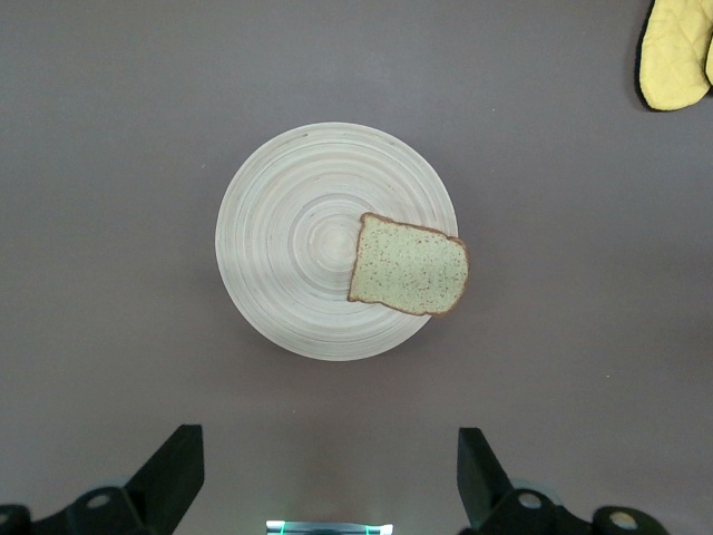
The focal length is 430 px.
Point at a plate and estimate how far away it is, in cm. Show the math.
Position in the image: (334, 240)
Edges: (294, 352), (370, 127)
Apparent span = sqrt((370 - 294)**2 + (352 - 127)**2) = 237 px
Actual span ~ 29.8 cm
Distance from the camera = focal length * actual span / apparent span = 430 * 29.8 / 237 = 54.1 cm
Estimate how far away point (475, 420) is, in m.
0.634
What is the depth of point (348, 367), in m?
0.614
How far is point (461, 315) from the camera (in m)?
0.599
